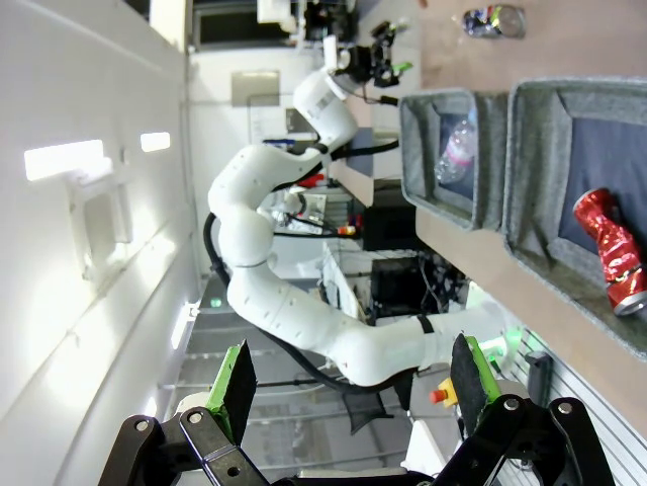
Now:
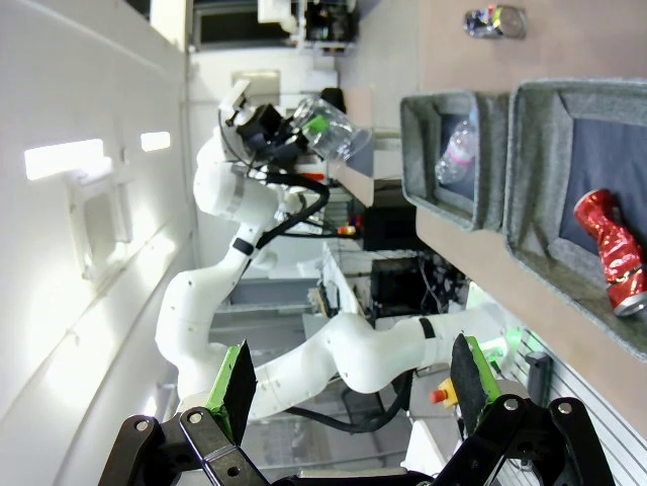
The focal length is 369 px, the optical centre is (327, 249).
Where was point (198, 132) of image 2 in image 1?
[198, 132]
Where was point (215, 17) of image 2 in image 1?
[215, 17]
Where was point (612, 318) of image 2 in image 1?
[611, 317]
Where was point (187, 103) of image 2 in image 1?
[187, 104]
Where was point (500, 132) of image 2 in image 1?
[500, 131]
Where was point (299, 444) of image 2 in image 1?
[300, 444]
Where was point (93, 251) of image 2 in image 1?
[93, 252]
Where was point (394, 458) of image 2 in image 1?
[395, 457]
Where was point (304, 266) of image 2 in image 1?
[304, 266]
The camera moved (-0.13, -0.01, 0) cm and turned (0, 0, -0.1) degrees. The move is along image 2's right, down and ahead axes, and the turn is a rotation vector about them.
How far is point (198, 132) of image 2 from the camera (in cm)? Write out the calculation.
Match in image 1: (198, 132)
Lens distortion: too large to triangulate
Estimated depth ≈ 525.9 cm
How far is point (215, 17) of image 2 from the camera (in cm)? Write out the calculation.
Match in image 1: (215, 17)
Lens distortion: too large to triangulate
Estimated depth ≈ 471.7 cm
